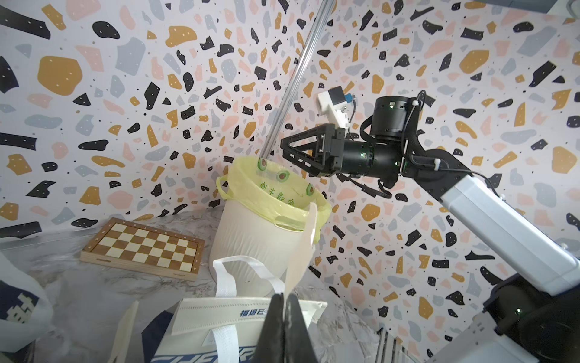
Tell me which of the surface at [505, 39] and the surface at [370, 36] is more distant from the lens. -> the surface at [370, 36]
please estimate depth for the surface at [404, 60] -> 25.3 inches
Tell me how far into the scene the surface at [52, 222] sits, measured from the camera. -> 17.9 inches
